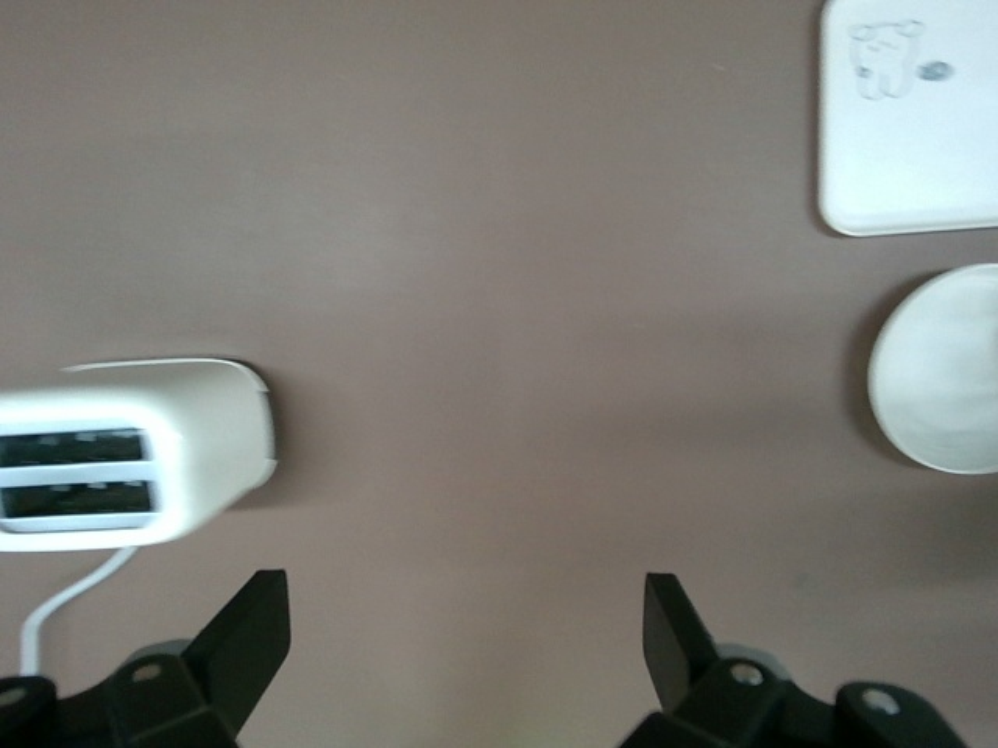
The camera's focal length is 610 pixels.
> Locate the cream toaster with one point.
column 141, row 452
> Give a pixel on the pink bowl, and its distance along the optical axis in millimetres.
pink bowl not visible
